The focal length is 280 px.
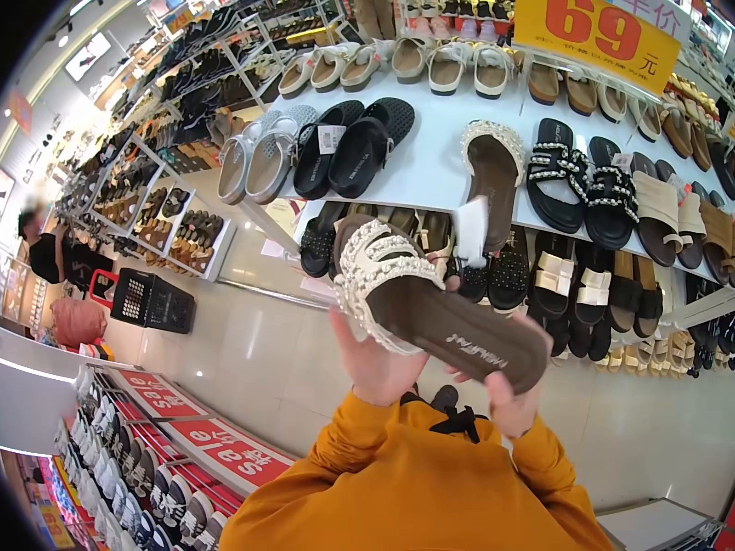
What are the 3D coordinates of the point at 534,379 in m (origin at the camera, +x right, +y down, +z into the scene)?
(0.143, 0.089, 0.201)

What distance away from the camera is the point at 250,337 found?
184.1 centimetres

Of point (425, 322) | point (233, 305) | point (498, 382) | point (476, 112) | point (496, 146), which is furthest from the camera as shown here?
point (233, 305)

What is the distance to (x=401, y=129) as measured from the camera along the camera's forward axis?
0.415 meters

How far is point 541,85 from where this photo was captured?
0.411 metres

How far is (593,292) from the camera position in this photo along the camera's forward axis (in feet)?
1.613

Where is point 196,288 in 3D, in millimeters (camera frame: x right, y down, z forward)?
(-1352, 88, 1927)

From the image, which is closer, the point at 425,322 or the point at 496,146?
the point at 425,322

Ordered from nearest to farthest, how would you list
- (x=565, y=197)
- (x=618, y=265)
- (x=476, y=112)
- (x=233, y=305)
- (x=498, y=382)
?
1. (x=498, y=382)
2. (x=565, y=197)
3. (x=476, y=112)
4. (x=618, y=265)
5. (x=233, y=305)

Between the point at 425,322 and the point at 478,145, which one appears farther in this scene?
the point at 478,145

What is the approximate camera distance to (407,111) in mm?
431

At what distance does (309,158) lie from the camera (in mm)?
448

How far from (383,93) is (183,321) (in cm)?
200.0

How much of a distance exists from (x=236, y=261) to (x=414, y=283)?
2082mm

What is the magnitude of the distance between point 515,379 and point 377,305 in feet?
0.491

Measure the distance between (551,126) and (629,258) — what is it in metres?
0.461

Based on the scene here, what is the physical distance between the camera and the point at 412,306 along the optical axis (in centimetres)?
25.5

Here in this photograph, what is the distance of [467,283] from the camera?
0.598 metres

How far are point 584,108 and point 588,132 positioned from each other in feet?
0.210

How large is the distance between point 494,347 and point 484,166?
279 millimetres

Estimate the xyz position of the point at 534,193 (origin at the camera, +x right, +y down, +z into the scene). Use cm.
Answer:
(23.1, -11.8, 33.5)

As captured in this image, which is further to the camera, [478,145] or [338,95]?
[338,95]

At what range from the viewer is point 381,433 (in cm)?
35.0
